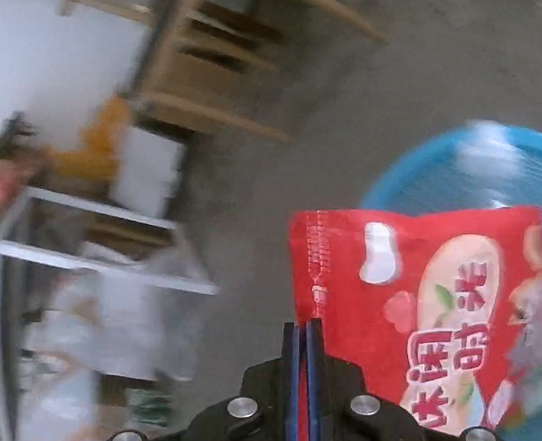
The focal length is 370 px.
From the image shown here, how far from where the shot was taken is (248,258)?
955 mm

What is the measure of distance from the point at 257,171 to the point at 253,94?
1.143 feet

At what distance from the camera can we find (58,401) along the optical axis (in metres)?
0.341

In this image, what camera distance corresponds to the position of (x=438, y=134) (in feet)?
1.652

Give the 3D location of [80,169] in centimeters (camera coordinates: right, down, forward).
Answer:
(-94.5, -26.2, 166.1)

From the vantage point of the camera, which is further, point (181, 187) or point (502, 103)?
point (181, 187)

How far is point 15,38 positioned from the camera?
61.59 inches

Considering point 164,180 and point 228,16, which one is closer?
point 228,16

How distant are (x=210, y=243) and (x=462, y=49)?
0.972 meters

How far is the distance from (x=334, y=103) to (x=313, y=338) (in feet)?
2.422

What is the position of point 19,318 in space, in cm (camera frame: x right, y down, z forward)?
(-124.9, 45.3, 148.4)

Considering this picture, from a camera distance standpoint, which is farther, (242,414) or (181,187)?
(181,187)

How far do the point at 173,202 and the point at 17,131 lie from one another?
37.04 inches

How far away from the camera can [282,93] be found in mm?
1025

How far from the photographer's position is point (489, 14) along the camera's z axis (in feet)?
1.450

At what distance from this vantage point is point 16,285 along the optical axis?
1.334 metres

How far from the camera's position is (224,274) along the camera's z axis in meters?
1.071

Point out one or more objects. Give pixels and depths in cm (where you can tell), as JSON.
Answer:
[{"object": "chair", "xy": [166, 50], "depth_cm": 66.6}, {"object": "red snack bag", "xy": [430, 322]}, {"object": "white metal shelf", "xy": [85, 261]}]
